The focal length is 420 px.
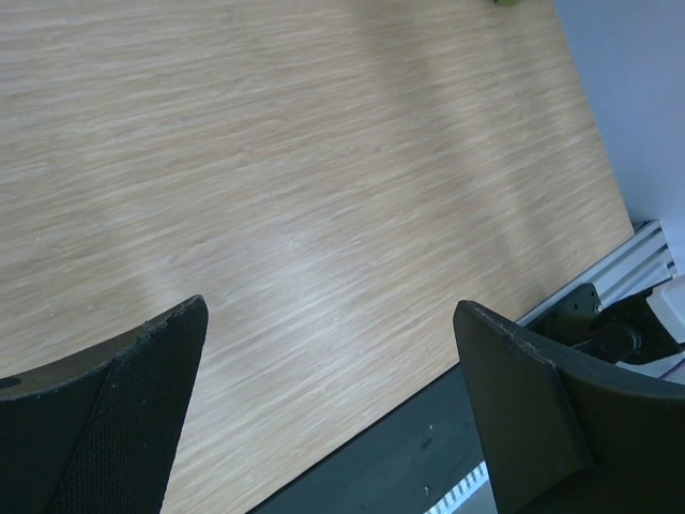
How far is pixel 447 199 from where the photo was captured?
473 millimetres

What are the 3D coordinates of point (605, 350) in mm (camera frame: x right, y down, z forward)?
(261, 91, 415)

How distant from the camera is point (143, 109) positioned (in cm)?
34.2

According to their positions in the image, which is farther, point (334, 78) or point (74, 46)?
point (334, 78)

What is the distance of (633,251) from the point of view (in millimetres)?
616

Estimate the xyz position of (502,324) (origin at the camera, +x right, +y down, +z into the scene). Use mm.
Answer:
(44, 18, 117)

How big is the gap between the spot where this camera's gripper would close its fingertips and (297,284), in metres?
0.24

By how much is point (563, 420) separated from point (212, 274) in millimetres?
311

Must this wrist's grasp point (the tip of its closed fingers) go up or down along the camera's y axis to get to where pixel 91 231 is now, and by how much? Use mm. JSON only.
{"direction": "up", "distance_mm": 39}

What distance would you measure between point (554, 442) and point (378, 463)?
348mm

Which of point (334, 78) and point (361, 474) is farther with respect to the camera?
point (334, 78)

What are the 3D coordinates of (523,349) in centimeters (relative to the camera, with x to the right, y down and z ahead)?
(4.3, 2.1, 10.0)

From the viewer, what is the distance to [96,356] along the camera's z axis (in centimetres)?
9.3

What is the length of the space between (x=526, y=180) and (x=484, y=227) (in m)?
0.10

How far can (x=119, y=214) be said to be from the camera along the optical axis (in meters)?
0.33

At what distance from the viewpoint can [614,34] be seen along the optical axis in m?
0.60

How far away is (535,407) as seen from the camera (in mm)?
94

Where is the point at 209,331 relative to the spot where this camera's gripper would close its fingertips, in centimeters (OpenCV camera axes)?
(-10.7, 4.1, 19.7)

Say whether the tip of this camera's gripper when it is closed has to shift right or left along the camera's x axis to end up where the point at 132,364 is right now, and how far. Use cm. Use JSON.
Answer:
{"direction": "left", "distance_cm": 4.5}

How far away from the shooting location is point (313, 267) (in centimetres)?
39.3

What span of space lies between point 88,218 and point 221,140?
4.88 inches

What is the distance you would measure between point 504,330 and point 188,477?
31.0cm

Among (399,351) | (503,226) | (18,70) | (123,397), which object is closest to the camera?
(123,397)

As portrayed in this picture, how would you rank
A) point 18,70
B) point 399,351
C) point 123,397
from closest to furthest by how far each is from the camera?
point 123,397 → point 18,70 → point 399,351

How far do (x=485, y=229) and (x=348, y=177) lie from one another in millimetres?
184

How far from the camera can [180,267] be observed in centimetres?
34.2

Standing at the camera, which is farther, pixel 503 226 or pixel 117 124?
pixel 503 226
